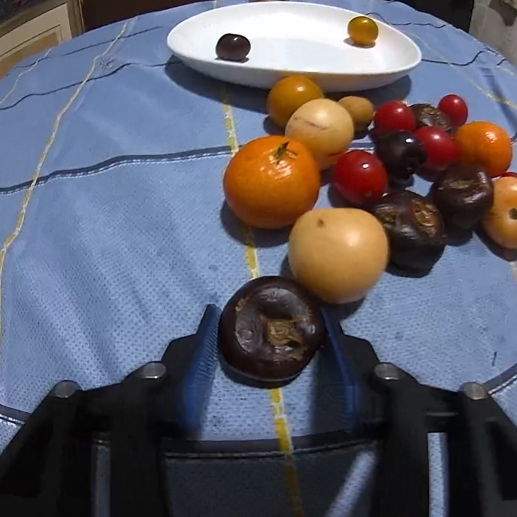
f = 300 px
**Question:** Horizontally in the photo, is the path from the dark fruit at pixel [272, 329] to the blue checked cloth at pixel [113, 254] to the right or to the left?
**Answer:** left

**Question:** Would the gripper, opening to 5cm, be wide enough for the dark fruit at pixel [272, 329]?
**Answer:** yes

